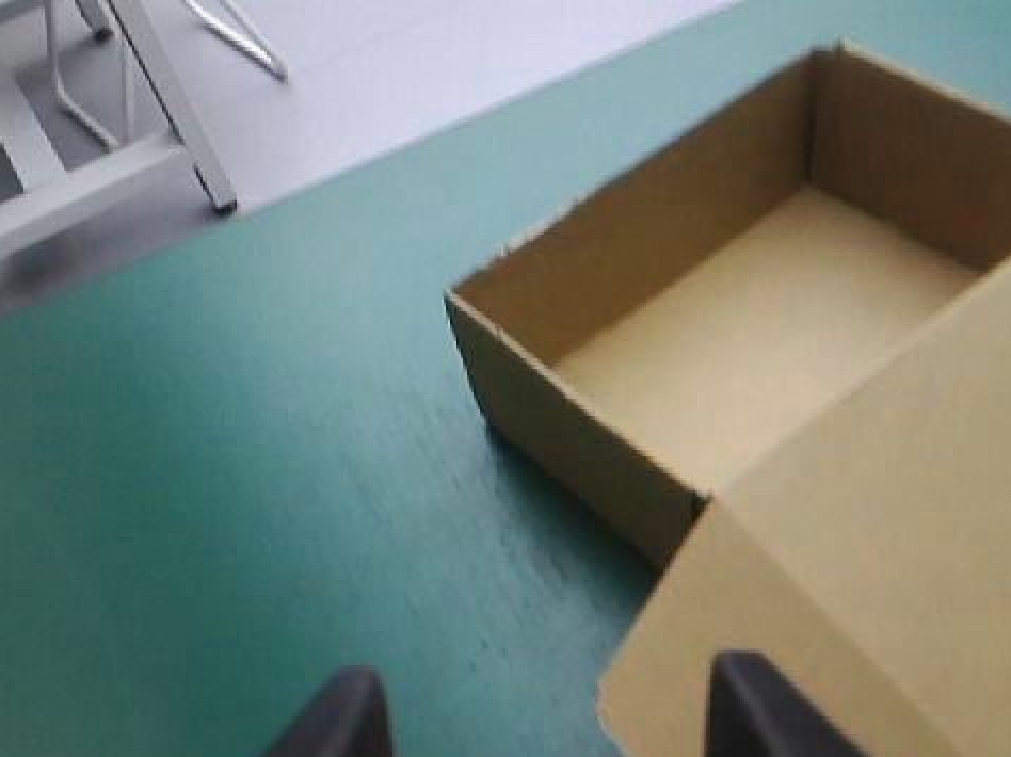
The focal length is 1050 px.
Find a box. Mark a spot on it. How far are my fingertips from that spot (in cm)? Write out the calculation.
Where the fingertips would meet: pixel (549, 736), depth ≈ 12.0 cm
Box: pixel (651, 342), depth ≈ 63.5 cm
Ahead = object depth - fingertip depth = 63.5 - 12.0 = 51.5 cm
Right of the fingertips ≈ 6.8 cm
Down from the fingertips ≈ -10.2 cm
Distance = √(ahead² + right² + down²) = √(51.5² + 6.8² + (-10.2)²) = 52.9 cm
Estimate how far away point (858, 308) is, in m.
0.621
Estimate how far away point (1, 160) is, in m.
2.467
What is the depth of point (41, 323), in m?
0.753
